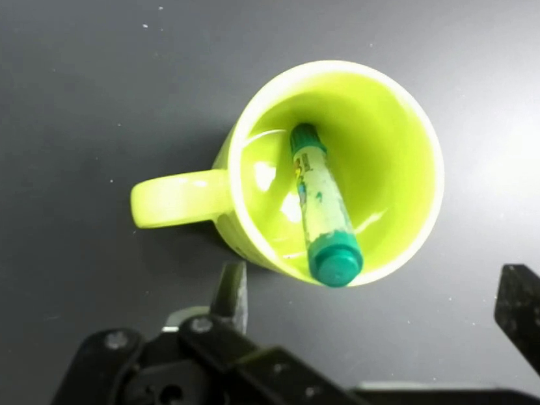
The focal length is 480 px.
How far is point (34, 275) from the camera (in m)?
0.241
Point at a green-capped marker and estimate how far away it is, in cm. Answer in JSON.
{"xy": [333, 251], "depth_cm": 16.4}
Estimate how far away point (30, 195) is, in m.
0.241
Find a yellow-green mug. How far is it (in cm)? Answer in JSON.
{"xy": [339, 95], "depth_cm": 20.6}
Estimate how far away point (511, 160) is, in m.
0.315
